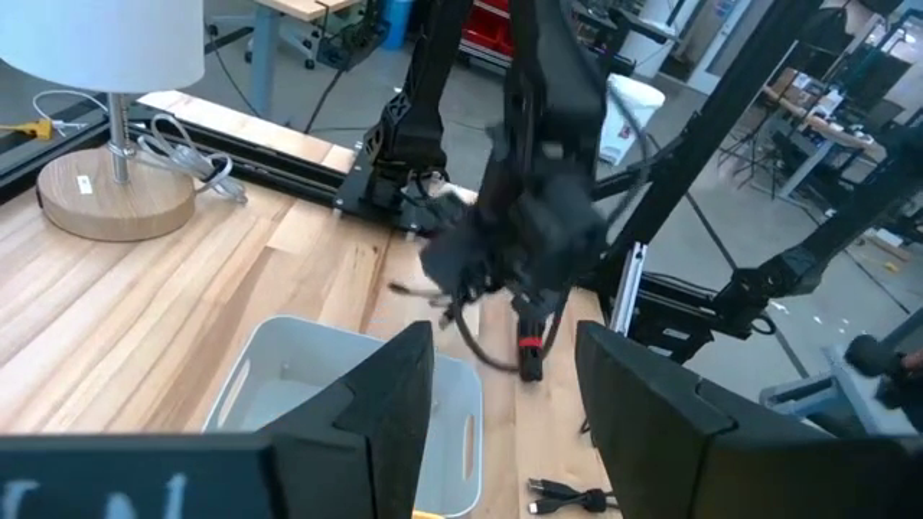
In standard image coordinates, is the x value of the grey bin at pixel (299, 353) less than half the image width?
yes
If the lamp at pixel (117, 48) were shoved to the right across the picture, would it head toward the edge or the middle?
the middle
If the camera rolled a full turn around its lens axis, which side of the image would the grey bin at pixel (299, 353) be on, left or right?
left
